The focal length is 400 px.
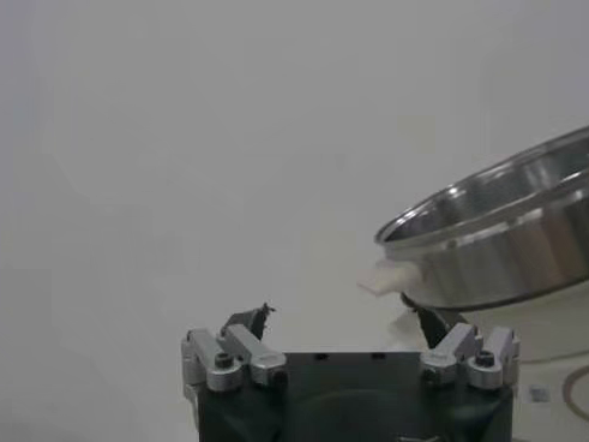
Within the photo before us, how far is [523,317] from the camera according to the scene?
0.283m

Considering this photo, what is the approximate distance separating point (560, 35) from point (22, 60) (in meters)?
0.965

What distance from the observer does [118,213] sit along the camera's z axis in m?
0.626

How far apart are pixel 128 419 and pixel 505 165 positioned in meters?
0.663

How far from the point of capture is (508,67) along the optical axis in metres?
0.748

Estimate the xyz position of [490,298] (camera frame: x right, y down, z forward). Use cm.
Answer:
(15.2, 6.0, 29.6)

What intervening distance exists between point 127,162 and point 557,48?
2.764ft

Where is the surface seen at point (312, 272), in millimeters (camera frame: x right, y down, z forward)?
(32, 87, 673)

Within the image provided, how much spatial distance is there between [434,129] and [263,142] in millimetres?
319

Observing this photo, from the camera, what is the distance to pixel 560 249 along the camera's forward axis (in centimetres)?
26.7

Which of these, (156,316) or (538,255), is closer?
(538,255)

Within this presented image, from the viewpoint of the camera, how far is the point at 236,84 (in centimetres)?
65.9

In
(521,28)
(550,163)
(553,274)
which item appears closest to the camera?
(553,274)

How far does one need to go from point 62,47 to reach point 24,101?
9.8 centimetres

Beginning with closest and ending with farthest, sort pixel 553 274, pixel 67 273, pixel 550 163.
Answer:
pixel 553 274 < pixel 550 163 < pixel 67 273

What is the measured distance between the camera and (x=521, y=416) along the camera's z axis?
292mm

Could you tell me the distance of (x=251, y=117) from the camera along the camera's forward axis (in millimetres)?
662

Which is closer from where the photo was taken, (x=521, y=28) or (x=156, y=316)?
(x=156, y=316)

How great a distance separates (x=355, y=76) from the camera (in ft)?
2.286

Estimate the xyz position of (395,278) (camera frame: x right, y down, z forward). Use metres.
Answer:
(0.090, 0.051, 0.346)

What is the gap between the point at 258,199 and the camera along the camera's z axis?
0.661 m

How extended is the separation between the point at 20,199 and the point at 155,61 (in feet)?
0.942

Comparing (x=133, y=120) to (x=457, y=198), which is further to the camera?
(x=133, y=120)
